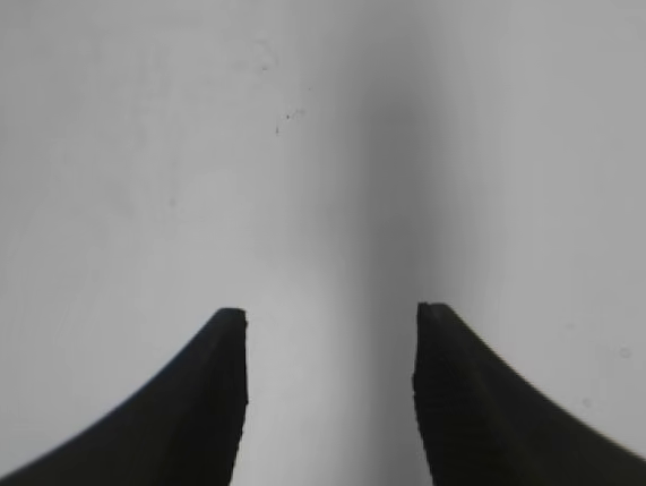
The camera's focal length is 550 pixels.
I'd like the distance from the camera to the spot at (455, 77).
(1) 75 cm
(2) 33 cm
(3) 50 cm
(2)
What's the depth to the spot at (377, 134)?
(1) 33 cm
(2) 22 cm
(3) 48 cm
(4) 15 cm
(1)
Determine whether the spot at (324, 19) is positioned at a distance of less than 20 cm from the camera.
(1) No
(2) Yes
(1)
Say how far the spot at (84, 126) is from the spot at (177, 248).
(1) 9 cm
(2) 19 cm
(1)
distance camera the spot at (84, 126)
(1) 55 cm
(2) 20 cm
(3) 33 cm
(3)
